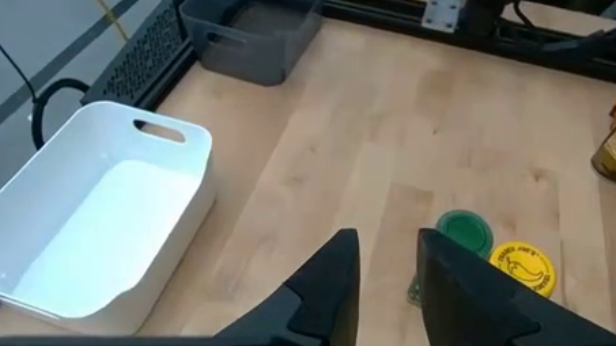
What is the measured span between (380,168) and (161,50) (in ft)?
1.101

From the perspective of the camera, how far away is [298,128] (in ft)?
1.773

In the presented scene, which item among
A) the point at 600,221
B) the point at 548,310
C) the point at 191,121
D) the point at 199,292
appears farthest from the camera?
the point at 191,121

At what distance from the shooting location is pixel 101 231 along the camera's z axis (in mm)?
446

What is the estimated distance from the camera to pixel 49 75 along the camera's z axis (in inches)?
73.30

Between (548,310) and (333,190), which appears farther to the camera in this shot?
(333,190)

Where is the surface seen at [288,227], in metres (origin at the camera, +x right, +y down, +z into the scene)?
(-0.018, 0.056, 0.453)

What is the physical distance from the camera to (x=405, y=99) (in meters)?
0.575

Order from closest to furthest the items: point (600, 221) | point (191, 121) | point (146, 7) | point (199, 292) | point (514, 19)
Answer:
point (199, 292) < point (600, 221) < point (191, 121) < point (514, 19) < point (146, 7)

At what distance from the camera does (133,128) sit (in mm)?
459

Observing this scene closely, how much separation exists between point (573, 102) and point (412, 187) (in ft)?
0.953

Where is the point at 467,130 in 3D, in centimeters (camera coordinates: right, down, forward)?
(20.1, -5.3, 54.2)

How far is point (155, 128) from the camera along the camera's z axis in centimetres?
52.5

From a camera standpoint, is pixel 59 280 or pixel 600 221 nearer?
pixel 59 280

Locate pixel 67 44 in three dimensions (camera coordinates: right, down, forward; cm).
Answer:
(-103.4, -55.8, 199.3)

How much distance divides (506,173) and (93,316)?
0.435 meters

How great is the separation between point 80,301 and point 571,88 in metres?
0.651

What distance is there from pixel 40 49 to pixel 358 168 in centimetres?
196.5

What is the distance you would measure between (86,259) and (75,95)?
53.01 inches

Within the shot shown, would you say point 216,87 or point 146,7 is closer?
point 216,87

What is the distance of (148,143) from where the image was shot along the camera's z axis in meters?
0.468

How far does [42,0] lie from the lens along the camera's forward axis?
2.211 meters

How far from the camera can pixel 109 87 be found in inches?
22.05
